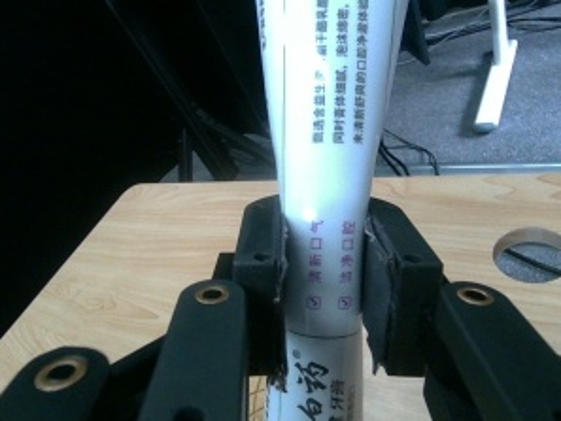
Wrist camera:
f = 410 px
> So how far away from us is the white toothpaste tube at pixel [329, 148] in this picture? Reply in plain English.
Roughly 8.3 centimetres.
> What is the distance between the camera and the spot at [19, 48]? Reply in plain English.
About 102.5 centimetres.
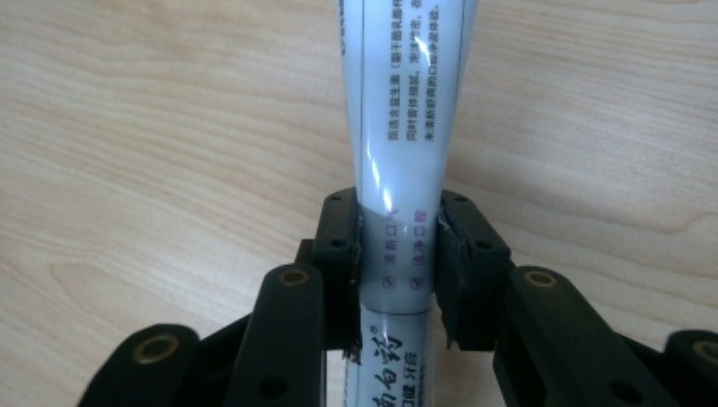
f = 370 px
> So how far away from us is the spot at [464, 263] in this picture? Reply in plain English.
Roughly 7.6 centimetres.
> What is the distance between the camera and the tube at pixel [407, 111]? Reply in plain English.
About 8.0 centimetres.
